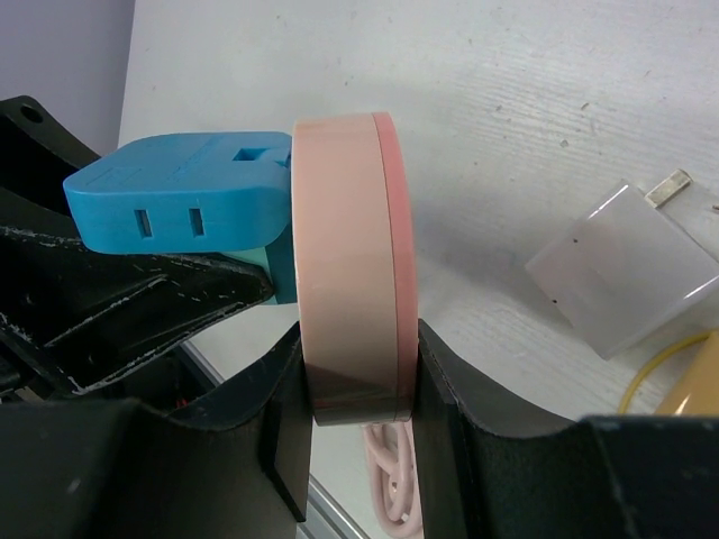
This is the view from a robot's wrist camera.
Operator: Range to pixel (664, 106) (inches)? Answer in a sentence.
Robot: In this image, the depth of pixel (664, 106) is roughly 7.4 in.
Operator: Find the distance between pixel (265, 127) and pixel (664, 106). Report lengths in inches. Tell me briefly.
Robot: The estimated distance from pixel (664, 106) to pixel (265, 127) is 11.1 in.
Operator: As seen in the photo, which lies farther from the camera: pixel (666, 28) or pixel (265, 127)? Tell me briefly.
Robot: For pixel (666, 28) versus pixel (265, 127), the deeper object is pixel (265, 127).
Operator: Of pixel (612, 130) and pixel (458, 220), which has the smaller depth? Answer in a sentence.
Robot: When pixel (612, 130) and pixel (458, 220) are compared by distance to the camera, the closer is pixel (612, 130).
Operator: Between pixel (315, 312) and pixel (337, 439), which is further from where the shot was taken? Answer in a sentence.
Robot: Comparing pixel (315, 312) and pixel (337, 439), the more distant object is pixel (337, 439).
